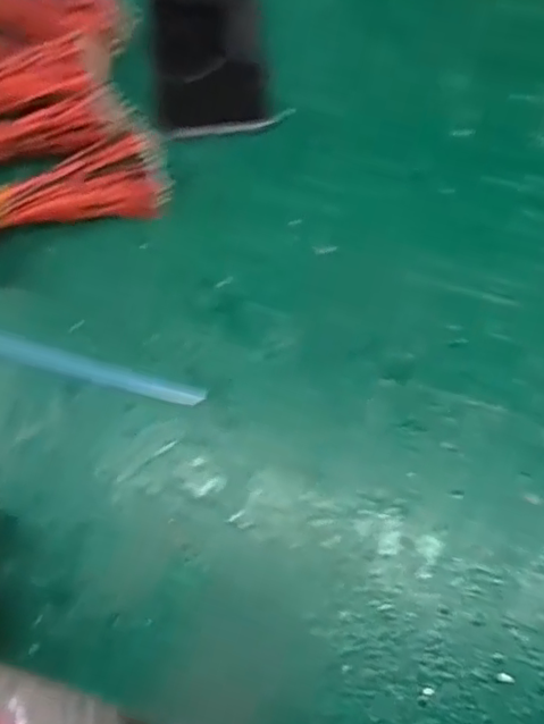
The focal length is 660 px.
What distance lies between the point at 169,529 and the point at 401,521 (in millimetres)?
123

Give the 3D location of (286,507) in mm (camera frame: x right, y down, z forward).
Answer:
(8, 78, 352)

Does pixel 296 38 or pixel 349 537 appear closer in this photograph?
pixel 349 537

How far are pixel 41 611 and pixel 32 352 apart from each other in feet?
0.474

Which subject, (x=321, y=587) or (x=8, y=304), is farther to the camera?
(x=8, y=304)

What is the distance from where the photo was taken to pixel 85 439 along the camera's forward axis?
36.8 cm

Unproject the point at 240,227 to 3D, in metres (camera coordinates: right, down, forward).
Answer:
(-0.019, -0.081, 0.401)

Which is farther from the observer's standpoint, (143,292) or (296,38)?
(296,38)

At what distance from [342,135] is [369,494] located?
0.225 metres

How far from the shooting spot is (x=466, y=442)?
36.2 cm

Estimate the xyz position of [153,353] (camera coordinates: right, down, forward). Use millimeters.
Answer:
(-69, -5, 383)

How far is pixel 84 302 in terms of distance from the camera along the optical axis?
1.299 ft

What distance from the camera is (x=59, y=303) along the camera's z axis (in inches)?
15.63

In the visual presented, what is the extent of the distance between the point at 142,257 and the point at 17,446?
0.131 metres

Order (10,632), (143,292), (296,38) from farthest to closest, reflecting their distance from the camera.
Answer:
(296,38) → (143,292) → (10,632)

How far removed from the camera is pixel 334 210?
1.335 feet

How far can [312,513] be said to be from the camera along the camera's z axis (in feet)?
1.148

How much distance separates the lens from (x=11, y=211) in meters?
0.379

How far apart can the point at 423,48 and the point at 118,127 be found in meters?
0.206

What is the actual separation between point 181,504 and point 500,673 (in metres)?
0.182

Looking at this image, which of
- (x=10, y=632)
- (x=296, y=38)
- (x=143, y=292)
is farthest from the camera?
(x=296, y=38)

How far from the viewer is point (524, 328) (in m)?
0.375

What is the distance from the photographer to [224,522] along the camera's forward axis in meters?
0.351
